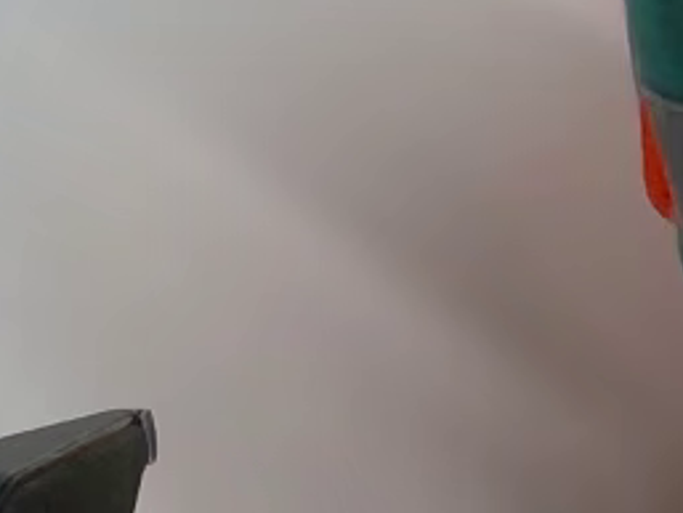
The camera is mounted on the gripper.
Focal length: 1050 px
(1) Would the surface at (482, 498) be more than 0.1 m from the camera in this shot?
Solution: Yes
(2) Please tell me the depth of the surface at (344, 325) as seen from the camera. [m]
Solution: Around 0.189 m
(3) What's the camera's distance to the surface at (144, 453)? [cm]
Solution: Around 10.2 cm
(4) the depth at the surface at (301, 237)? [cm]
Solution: Around 20.2 cm
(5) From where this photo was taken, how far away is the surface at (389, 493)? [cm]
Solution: Around 16.8 cm
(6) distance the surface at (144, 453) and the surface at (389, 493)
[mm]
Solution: Around 73 mm
